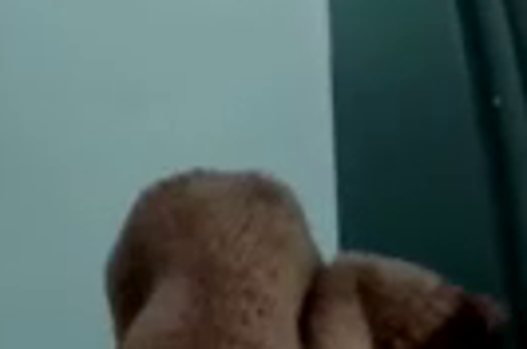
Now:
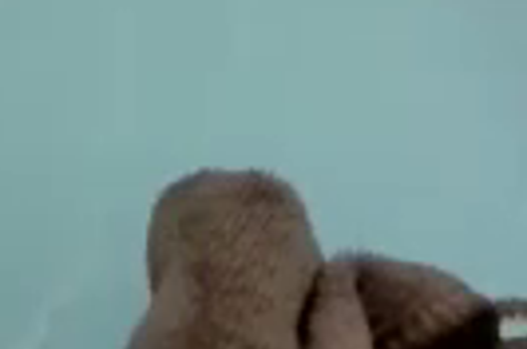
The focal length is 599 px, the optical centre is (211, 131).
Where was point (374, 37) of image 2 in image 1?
out of view
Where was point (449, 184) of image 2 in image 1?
out of view
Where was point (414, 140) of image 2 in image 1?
out of view
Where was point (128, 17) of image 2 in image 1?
out of view
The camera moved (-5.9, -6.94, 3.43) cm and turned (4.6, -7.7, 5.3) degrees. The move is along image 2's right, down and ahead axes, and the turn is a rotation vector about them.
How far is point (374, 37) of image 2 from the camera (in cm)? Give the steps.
Match in image 1: out of view, so can't triangulate
Depth by eye ≈ 17.5 cm
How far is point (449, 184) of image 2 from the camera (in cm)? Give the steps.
Match in image 1: out of view, so can't triangulate
Depth by eye ≈ 15.5 cm
